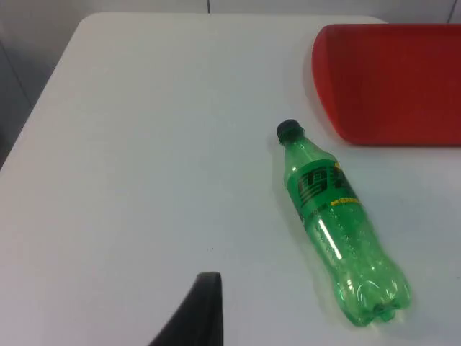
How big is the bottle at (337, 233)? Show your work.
True size ~ 24.0 cm
Edges: (277, 128), (388, 320)
Size in the image = sqrt((388 - 277)**2 + (320 - 128)**2) = 222 px
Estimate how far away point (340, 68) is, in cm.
63.5
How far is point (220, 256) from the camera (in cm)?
44.5
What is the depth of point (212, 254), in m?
0.446
